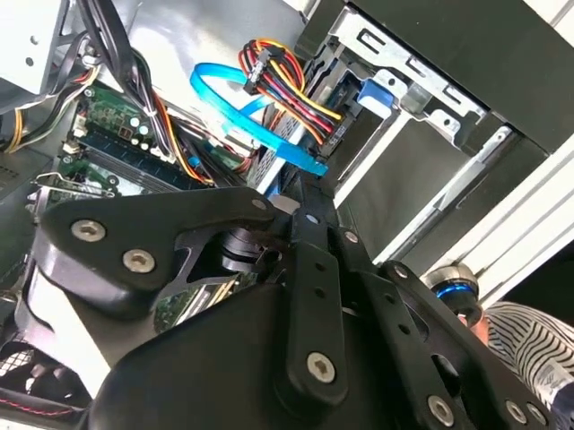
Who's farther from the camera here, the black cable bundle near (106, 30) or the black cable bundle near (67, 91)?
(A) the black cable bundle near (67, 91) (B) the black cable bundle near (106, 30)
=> (A) the black cable bundle near (67, 91)
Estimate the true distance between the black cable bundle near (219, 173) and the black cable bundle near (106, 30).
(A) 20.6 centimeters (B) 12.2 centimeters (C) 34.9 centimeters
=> (B) 12.2 centimeters
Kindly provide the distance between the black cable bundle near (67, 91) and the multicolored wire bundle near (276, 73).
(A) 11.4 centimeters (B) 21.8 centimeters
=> (B) 21.8 centimeters
